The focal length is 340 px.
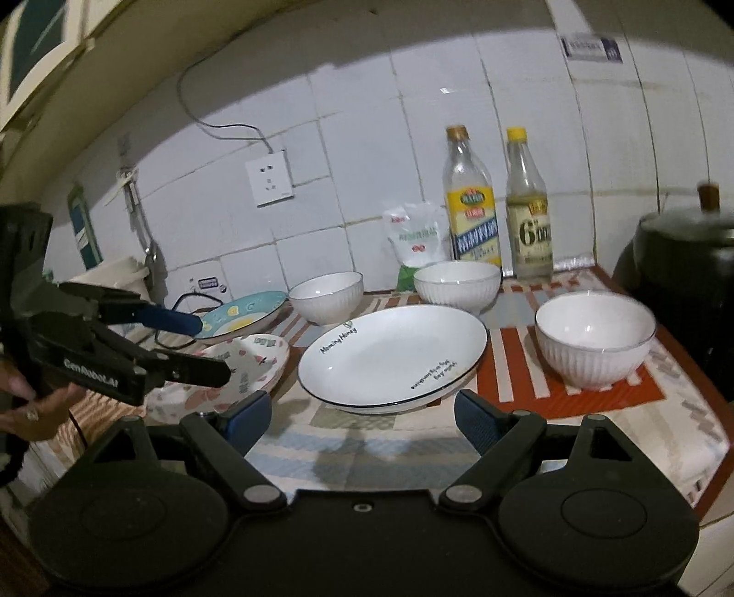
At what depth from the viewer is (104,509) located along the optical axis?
0.041 meters

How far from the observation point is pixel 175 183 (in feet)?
2.127

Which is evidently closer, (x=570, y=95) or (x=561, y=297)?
(x=561, y=297)

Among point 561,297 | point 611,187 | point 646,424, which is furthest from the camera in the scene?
point 611,187

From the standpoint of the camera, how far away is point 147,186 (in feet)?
2.196

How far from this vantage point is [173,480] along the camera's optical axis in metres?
0.055

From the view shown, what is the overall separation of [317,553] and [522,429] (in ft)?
0.207

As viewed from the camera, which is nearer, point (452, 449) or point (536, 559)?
point (536, 559)

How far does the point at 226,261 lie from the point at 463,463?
645 millimetres

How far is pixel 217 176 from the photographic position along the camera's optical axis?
24.40 inches

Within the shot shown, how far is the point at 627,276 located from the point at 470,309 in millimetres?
318

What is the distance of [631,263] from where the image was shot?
0.444 metres

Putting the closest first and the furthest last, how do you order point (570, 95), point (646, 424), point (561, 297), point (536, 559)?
point (536, 559) → point (646, 424) → point (561, 297) → point (570, 95)

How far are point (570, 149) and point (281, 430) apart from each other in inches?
23.20

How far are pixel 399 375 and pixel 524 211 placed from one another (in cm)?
31.4

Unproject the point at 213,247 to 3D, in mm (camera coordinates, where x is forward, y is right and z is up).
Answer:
(695, -330, 156)

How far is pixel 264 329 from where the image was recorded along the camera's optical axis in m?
0.568

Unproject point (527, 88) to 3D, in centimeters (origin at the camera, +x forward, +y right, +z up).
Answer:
(41.7, 26.9, 37.4)

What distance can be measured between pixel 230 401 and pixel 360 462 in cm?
19.4

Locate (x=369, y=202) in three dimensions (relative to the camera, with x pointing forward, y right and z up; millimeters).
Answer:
(575, 12, 202)

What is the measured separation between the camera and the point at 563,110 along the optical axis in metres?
0.414

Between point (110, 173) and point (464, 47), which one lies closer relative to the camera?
point (464, 47)

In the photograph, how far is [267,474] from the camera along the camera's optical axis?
258 millimetres
